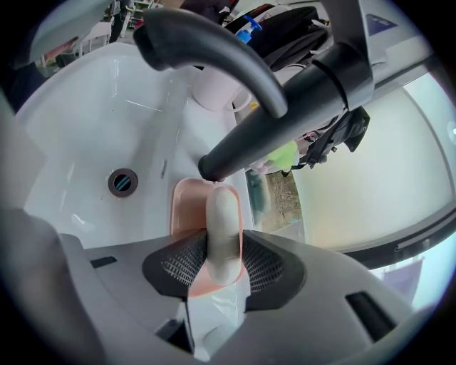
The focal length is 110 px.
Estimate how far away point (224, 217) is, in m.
0.092
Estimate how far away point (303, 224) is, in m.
0.671
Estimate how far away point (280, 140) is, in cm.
7.4
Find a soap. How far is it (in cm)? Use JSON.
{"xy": [222, 213], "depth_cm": 9.2}
